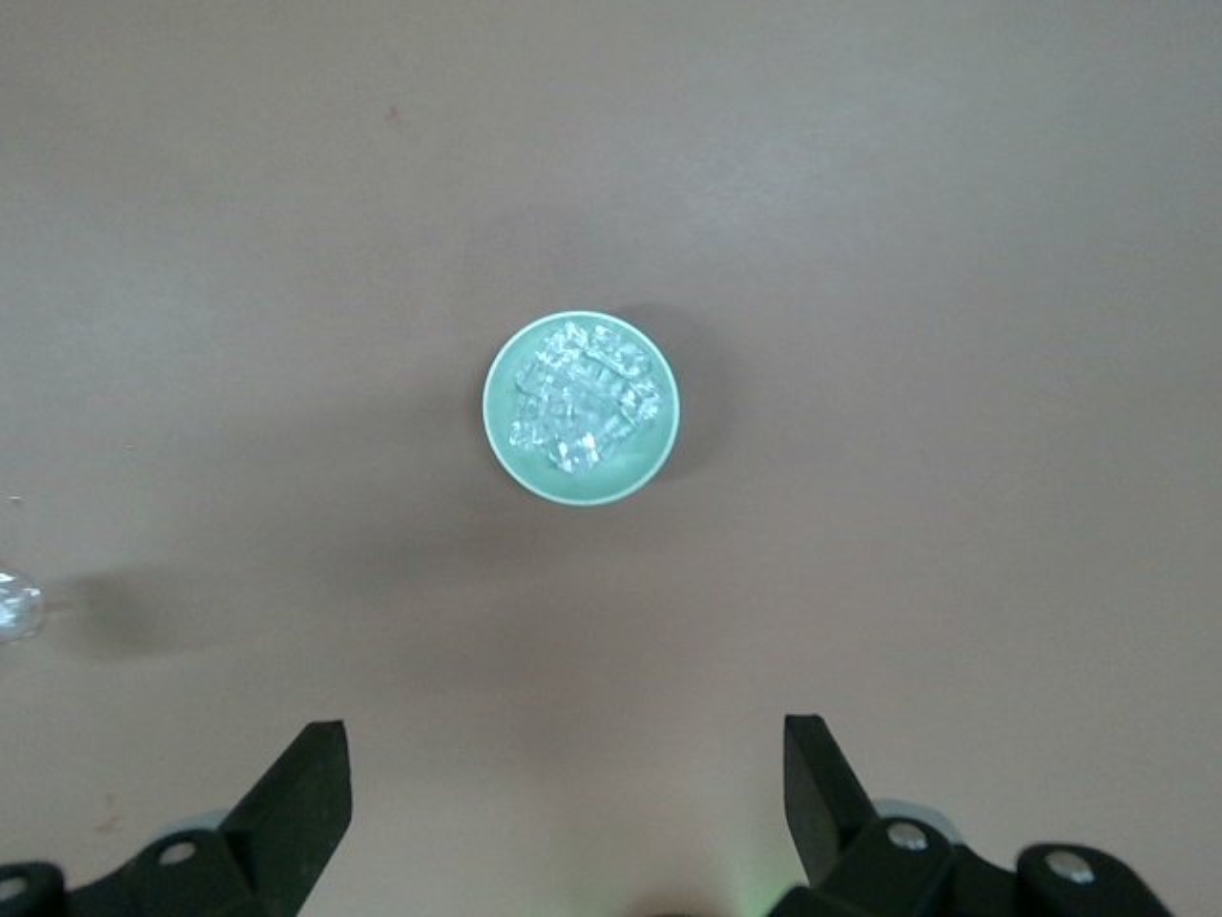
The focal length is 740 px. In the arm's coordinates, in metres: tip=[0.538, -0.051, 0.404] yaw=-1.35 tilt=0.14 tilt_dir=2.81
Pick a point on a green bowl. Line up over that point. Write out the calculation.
Green bowl: pixel (638, 459)
Where the gripper would land: (633, 422)
Offset right in the image ≈ 0.004 m
Offset up in the image ≈ -0.024 m
Image right, in the arm's axes = (cos(yaw), sin(yaw)) = (cos(-1.35), sin(-1.35)) = (0.219, -0.976)
Image up, in the arm's axes = (-sin(yaw), cos(yaw)) = (0.976, 0.219)
Move = offset right × image right + offset up × image up = 0.004 × (0.219, -0.976) + (-0.024) × (0.976, 0.219) = (-0.023, -0.009) m
Goal = tip + move = (0.538, -0.051) + (-0.023, -0.009) = (0.515, -0.060) m
Distance to move = √((-0.023)² + (-0.009)²) = 0.025 m
Lined up already (within 0.02 m)? 0.025 ≥ 0.02, so no
